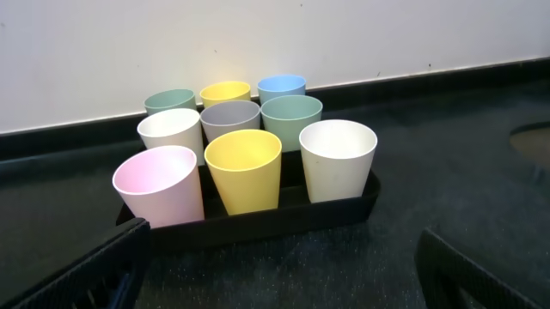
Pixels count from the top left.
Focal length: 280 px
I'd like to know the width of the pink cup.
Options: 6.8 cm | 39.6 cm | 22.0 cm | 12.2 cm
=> 6.8 cm
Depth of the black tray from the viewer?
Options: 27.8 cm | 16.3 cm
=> 27.8 cm
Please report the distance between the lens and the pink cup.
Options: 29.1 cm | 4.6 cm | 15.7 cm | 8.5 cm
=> 29.1 cm
